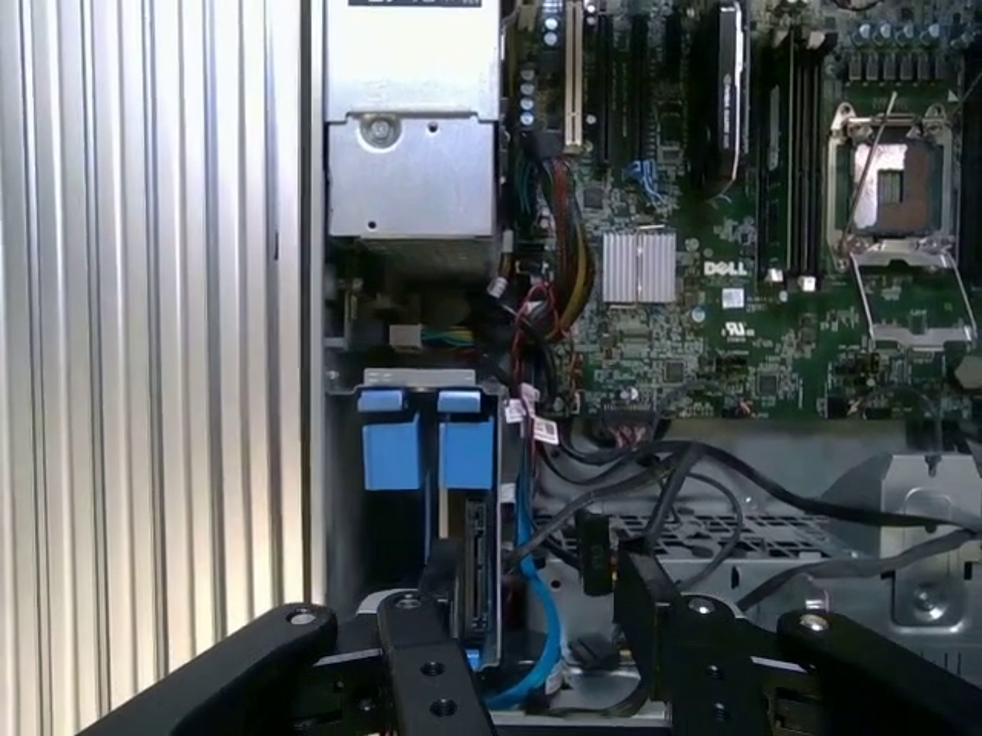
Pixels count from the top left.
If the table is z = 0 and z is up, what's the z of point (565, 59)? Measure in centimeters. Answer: 3.1 cm.
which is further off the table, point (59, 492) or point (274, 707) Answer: Point (274, 707).
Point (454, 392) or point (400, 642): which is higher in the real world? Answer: Point (400, 642).
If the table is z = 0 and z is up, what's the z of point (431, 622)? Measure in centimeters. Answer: 28.8 cm.
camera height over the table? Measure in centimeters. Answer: 38.9 cm.
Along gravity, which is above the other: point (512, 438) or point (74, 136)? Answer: Point (512, 438).
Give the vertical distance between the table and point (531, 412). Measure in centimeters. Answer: 6.7 cm.
